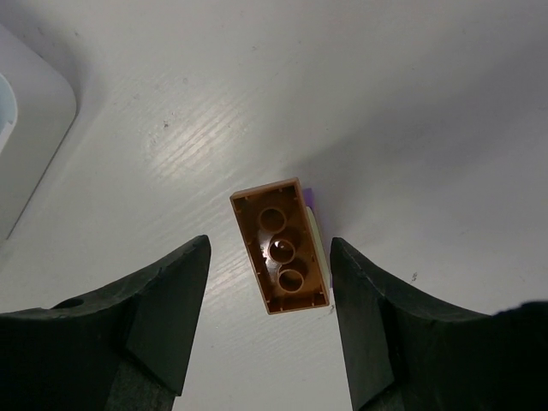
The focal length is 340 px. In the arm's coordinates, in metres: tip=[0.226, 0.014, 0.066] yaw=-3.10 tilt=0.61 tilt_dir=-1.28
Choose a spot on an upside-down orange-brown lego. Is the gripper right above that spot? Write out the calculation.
Upside-down orange-brown lego: at (281, 247)
Spot straight below the gripper: (270, 242)
Error right in the image ≈ 0.004 m
Error up in the image ≈ -0.003 m
Image right, in the arm's axes = (cos(yaw), sin(yaw)) = (cos(-3.10), sin(-3.10)) = (-0.999, -0.042)
Image up, in the arm's axes = (-sin(yaw), cos(yaw)) = (0.042, -0.999)
Move = error right × image right + error up × image up = 0.004 × (-0.999, -0.042) + (-0.003) × (0.042, -0.999) = (-0.004, 0.003) m
Goal = tip + move = (0.226, 0.014) + (-0.004, 0.003) = (0.222, 0.017) m
Length of the move = √((-0.004)² + 0.003²) = 0.005 m
Lined up (within 0.02 m)? 0.005 < 0.02, so yes
